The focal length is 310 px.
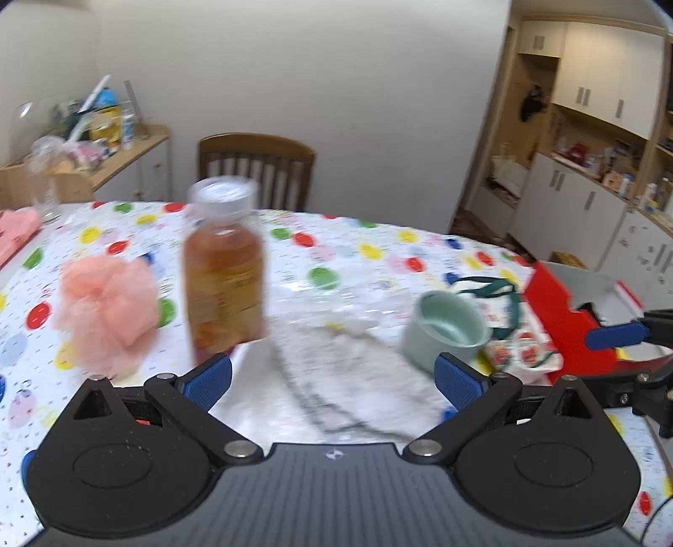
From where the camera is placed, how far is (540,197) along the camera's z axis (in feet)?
6.84

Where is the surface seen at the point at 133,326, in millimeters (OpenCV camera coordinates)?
(-191, 44, 254)

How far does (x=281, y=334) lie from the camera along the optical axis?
29.4 cm

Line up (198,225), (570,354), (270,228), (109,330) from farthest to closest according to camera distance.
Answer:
(270,228), (570,354), (109,330), (198,225)

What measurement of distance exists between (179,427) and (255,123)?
1.19 meters

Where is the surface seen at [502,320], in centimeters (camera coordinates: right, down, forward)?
(23.8, 5.7, 40.0)

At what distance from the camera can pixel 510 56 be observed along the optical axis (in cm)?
210.4

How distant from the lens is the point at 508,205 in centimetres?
249.5

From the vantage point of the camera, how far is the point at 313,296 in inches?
16.13

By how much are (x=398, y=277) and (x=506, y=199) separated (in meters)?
2.64

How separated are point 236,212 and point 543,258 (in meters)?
2.54

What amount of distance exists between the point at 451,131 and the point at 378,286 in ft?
3.48

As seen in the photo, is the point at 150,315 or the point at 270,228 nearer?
the point at 150,315

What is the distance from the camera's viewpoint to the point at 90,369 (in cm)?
22.4

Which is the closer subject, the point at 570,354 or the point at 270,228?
the point at 570,354

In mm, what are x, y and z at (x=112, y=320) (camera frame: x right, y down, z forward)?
(-207, 37, 240)

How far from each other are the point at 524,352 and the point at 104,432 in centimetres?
44.5

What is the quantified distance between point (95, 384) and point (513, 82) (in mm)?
3435

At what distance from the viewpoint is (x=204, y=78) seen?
90.3cm

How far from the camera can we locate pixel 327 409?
0.862ft

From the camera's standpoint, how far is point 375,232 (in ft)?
1.96

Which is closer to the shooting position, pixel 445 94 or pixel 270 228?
pixel 270 228

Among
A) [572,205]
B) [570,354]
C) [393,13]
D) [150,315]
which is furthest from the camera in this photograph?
[572,205]
